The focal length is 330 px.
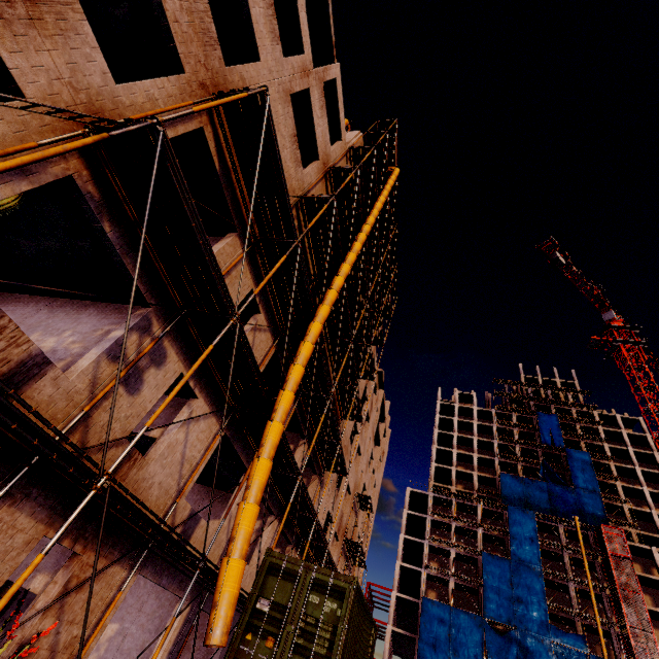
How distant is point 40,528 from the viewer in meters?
5.84

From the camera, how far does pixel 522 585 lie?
4669 cm

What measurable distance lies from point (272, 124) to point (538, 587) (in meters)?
64.1

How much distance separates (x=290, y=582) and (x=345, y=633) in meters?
1.63

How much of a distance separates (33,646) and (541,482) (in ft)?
241

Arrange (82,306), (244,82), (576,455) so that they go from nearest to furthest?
(82,306) < (244,82) < (576,455)

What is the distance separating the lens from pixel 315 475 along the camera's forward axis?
20.6 m

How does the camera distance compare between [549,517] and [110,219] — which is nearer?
[110,219]

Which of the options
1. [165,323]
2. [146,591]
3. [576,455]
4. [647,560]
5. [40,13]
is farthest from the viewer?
[576,455]

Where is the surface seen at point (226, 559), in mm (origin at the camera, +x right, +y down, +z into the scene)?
(-1933, 4300, 6156)

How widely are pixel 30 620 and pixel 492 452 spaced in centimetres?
8051

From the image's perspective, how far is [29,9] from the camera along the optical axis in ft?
16.3

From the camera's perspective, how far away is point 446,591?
170ft

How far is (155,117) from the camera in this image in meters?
5.21

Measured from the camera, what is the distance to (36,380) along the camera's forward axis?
5.55 m

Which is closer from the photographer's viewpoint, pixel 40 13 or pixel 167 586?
pixel 40 13

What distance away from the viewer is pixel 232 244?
10.2 metres

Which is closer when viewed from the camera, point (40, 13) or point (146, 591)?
point (40, 13)

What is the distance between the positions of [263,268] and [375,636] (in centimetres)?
1315

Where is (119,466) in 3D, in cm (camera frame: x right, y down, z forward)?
(-460, 302, 724)

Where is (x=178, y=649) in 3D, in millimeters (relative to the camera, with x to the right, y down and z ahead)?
(-4442, 9415, 9703)

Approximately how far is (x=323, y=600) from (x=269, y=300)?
30.4 ft

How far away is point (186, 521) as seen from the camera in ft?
31.1
